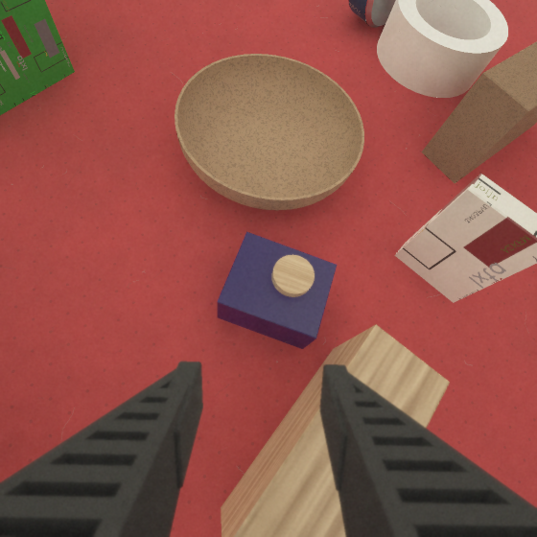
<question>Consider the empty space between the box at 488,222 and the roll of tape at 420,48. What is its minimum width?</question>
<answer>0.18 metres.</answer>
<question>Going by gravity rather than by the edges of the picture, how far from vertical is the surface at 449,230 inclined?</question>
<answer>0 deg.</answer>
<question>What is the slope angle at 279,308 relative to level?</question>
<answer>0 deg.</answer>
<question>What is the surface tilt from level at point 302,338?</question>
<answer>89 deg.</answer>
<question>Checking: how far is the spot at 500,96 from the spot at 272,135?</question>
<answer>0.17 metres.</answer>
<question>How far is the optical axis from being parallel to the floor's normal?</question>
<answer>24 deg.</answer>
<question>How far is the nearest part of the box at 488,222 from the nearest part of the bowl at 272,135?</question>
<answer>0.06 metres.</answer>
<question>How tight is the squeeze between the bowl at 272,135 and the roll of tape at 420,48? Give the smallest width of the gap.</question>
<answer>0.10 metres.</answer>
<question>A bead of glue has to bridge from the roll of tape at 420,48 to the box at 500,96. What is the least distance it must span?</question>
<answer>0.03 metres.</answer>
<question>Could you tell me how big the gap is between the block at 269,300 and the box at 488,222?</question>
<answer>0.07 metres.</answer>
